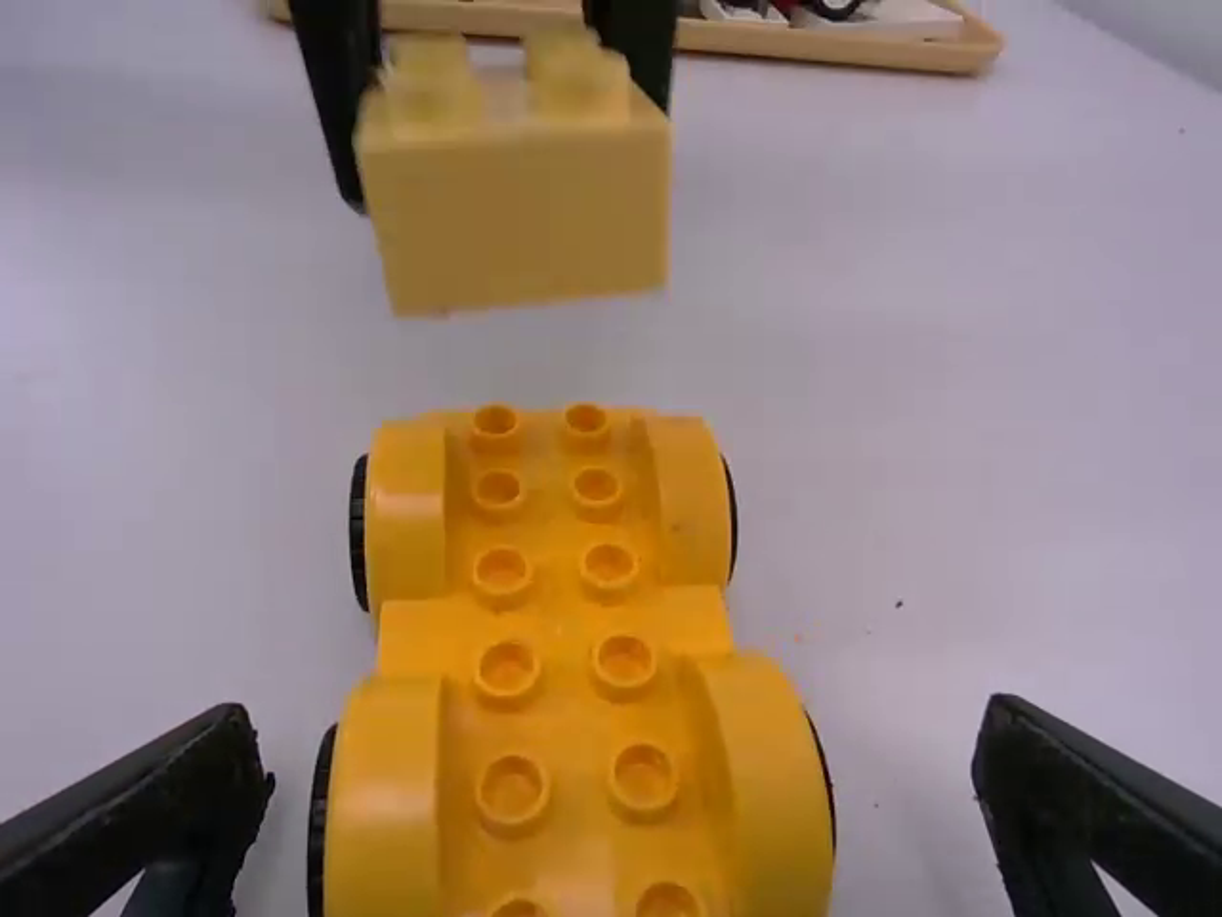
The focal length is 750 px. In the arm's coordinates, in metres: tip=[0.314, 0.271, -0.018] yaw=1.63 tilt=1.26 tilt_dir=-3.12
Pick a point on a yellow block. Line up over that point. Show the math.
Yellow block: at (516, 182)
Where the gripper would land: (618, 742)
Gap right in the picture ≈ -0.017 m
Gap up in the picture ≈ 0.030 m
Picture right, in the arm's axes = (cos(yaw), sin(yaw)) = (cos(1.63), sin(1.63)) = (-0.059, 0.998)
Picture up, in the arm's axes = (-sin(yaw), cos(yaw)) = (-0.998, -0.059)
Move = gap right × picture right + gap up × picture up = -0.017 × (-0.059, 0.998) + 0.030 × (-0.998, -0.059) = (-0.029, -0.019) m
Target = tip + move = (0.314, 0.271) + (-0.029, -0.019) = (0.285, 0.252) m
Distance to move = √((-0.029)² + (-0.019)²) = 0.035 m
Lined up to begin with (within 0.02 m)? 0.035 ≥ 0.02, so no
